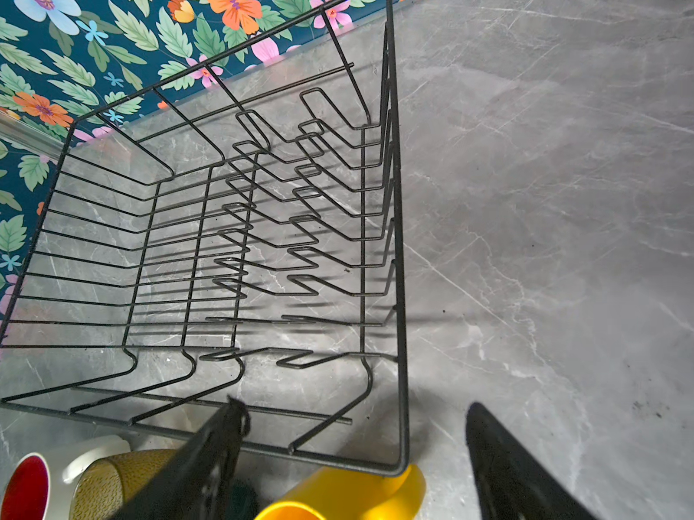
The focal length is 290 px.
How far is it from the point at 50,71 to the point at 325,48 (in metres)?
0.506

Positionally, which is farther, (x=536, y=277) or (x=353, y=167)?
(x=353, y=167)

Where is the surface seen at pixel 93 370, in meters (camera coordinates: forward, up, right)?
(0.433, -0.151, -0.370)

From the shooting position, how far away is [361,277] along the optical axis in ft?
0.910

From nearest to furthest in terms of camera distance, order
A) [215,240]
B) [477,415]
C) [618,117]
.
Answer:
[477,415] → [618,117] → [215,240]

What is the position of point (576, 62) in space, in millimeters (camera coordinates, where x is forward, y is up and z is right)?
(267, 175, 216)

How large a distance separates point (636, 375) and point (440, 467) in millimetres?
152

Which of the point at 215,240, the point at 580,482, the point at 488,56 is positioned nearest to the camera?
the point at 580,482

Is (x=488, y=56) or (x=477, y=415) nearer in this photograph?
(x=477, y=415)

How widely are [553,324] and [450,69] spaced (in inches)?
10.49

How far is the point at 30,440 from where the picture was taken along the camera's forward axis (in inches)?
17.79

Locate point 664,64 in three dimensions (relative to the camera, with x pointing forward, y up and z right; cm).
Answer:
(23.9, 15.7, 27.0)

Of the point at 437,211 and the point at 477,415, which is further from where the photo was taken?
the point at 437,211

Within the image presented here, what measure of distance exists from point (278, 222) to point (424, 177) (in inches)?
6.89

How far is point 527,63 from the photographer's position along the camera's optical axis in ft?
0.938

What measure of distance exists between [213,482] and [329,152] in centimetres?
32.8

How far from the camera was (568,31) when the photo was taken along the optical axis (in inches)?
10.92

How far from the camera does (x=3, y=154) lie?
628 mm

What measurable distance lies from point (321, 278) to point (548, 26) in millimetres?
336

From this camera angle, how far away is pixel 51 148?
68.1 centimetres

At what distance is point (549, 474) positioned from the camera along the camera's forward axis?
0.066m

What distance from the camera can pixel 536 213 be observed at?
250mm

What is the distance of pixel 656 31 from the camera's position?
0.248m
